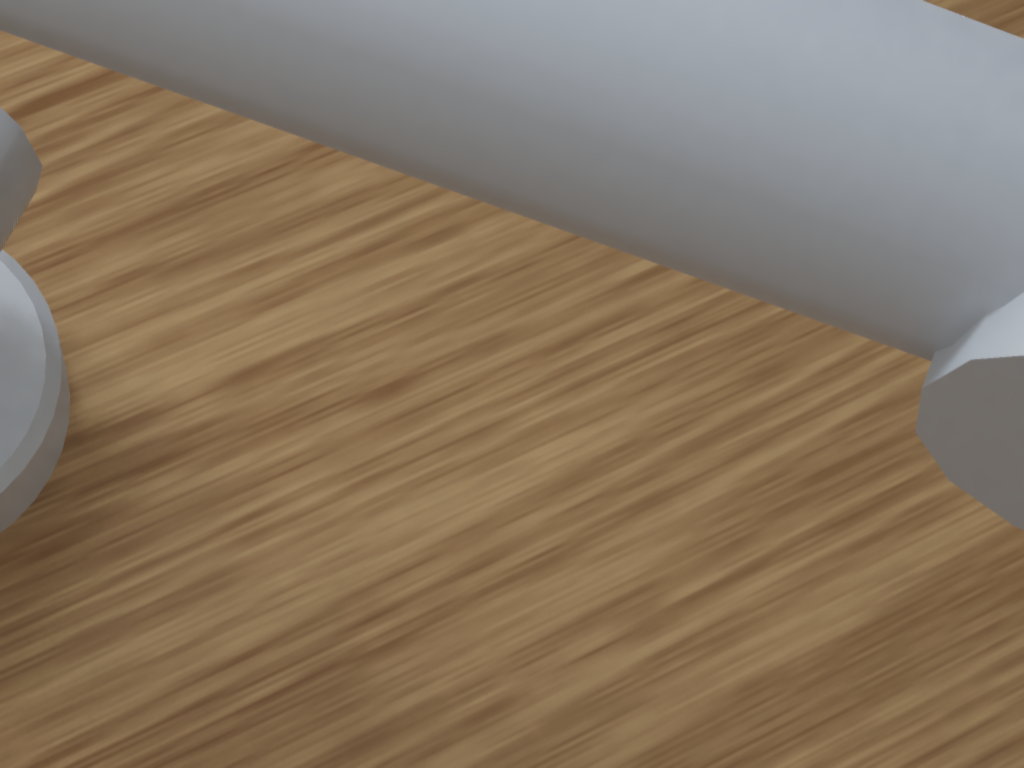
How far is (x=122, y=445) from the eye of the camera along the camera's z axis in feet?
2.022

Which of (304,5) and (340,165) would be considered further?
(340,165)

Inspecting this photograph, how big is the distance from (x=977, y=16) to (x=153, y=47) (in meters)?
0.434

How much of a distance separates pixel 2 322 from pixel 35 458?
0.132 feet

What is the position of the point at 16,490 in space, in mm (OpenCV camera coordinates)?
(-139, 30, 584)

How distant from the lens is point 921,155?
0.338 meters

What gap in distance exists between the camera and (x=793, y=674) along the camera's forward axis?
2.007 ft

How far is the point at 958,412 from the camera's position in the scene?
14.28 inches

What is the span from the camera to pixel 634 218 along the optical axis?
347 millimetres

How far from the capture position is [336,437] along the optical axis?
0.624m

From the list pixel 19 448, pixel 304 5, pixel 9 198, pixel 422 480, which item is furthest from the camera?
pixel 422 480

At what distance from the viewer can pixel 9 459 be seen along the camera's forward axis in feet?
1.886

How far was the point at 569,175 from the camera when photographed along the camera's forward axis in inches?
13.46

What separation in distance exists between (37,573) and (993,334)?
0.340 metres

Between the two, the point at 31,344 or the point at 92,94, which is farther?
the point at 92,94

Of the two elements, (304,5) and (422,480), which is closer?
(304,5)

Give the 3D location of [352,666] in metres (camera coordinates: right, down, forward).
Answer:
(-0.046, 0.081, 0.599)

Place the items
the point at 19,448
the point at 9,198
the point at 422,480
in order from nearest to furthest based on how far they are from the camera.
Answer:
1. the point at 9,198
2. the point at 19,448
3. the point at 422,480

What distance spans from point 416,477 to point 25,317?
12.3 centimetres

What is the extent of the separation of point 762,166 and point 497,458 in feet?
0.982

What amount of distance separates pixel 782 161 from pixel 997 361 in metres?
0.049

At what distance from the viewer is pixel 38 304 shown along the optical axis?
594mm

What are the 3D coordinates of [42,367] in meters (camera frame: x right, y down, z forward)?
(-0.132, -0.005, 0.586)
